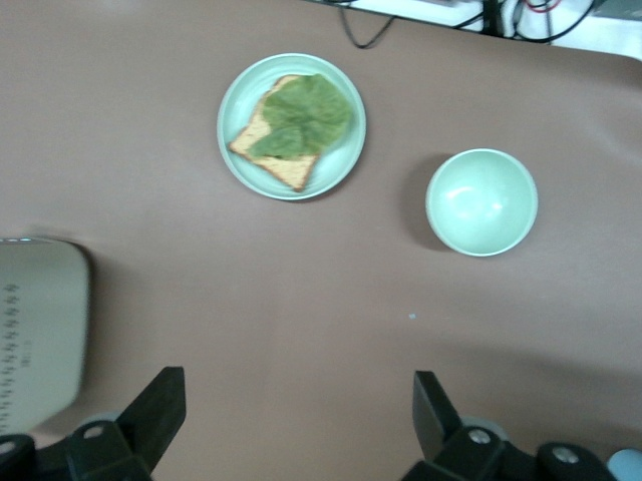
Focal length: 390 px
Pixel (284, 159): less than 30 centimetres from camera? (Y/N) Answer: N.
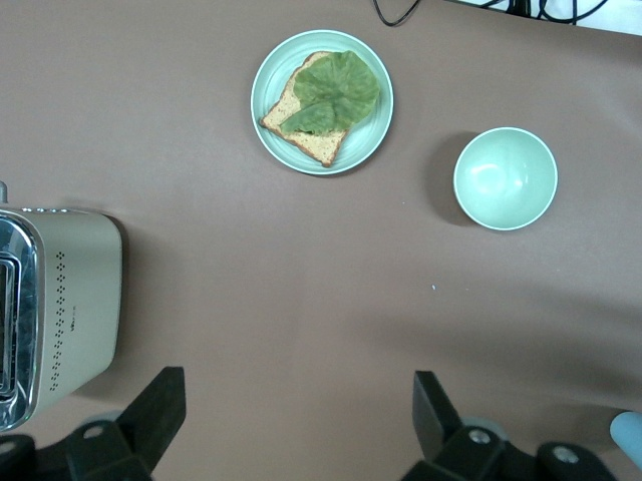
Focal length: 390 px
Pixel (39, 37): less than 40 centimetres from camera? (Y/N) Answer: N.
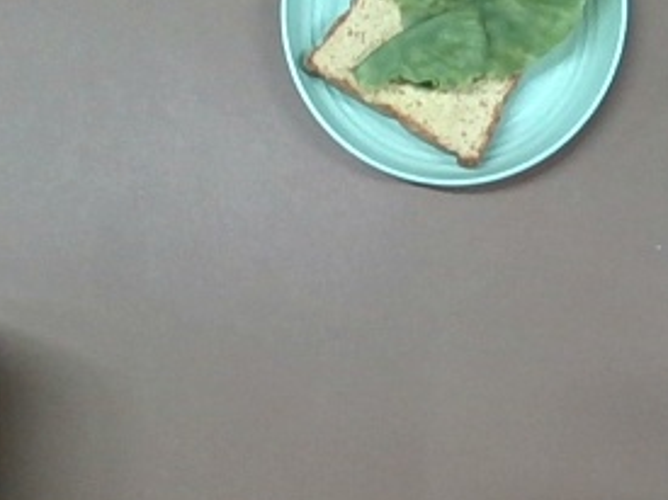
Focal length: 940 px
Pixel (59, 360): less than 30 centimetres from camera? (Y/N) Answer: N.
